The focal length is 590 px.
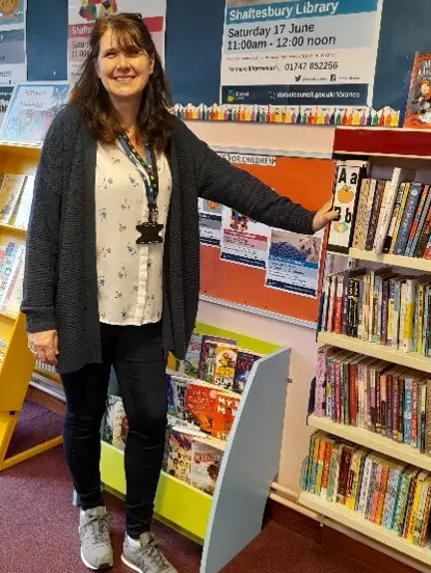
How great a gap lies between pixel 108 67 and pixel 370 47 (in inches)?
29.3

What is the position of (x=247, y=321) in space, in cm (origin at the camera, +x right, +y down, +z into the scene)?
(11, 12, 210)

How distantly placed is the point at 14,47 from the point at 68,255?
1598mm

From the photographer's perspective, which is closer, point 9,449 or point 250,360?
point 250,360

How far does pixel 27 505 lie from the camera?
6.93ft

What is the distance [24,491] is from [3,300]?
0.73 meters

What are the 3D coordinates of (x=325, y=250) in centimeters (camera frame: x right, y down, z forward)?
(32, -10, 171)

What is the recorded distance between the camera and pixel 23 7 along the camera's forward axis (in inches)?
101

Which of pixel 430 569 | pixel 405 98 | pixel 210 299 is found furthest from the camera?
pixel 210 299

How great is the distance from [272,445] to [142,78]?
1.25 m

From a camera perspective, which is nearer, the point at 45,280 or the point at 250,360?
the point at 45,280

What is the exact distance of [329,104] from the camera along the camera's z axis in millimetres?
1767

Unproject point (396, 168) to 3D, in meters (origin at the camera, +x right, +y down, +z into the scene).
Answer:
(0.46, -0.30, 1.51)

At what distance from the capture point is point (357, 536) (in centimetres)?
195

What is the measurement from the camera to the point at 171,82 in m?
2.11

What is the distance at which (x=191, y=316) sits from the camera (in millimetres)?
1739

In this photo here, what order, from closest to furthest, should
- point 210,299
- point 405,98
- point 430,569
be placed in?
1. point 405,98
2. point 430,569
3. point 210,299

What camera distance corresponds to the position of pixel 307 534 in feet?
6.77

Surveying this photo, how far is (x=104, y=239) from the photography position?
5.07 feet

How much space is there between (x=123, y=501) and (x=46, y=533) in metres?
0.30

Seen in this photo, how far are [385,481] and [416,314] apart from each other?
505 millimetres

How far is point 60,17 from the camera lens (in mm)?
2432

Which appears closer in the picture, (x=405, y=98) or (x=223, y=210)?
(x=405, y=98)
